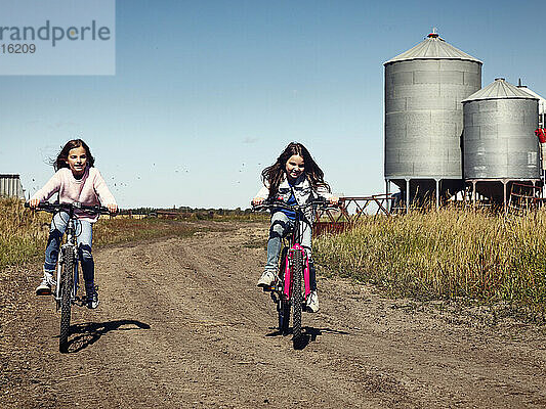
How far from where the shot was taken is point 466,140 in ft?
91.2

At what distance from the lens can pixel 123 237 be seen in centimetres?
2451

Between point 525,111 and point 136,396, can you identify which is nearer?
point 136,396

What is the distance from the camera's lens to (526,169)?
27.1 m

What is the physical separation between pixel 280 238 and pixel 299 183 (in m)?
0.69

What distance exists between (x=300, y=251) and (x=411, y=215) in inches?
400

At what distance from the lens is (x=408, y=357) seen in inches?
255

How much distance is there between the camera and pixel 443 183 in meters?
29.3

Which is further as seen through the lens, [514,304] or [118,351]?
[514,304]

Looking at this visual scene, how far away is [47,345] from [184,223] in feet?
107

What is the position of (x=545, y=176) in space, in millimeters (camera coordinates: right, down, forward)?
(10838, -1120, 27963)

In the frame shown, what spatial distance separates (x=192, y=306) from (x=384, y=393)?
198 inches

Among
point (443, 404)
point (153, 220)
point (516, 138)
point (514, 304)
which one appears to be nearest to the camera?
point (443, 404)

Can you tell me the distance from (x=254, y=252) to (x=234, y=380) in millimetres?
13423

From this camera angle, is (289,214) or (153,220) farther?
(153,220)

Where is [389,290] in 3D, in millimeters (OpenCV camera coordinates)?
(1887, 1399, 11341)

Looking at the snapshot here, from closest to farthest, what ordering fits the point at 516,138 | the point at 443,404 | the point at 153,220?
the point at 443,404, the point at 516,138, the point at 153,220

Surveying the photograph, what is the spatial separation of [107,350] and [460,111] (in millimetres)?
24285

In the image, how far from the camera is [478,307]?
960 centimetres

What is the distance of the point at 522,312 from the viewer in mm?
9013

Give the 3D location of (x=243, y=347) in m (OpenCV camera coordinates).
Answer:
(-0.29, 1.39, 6.81)

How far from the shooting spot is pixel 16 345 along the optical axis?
6909 millimetres

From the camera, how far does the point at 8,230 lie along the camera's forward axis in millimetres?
19982
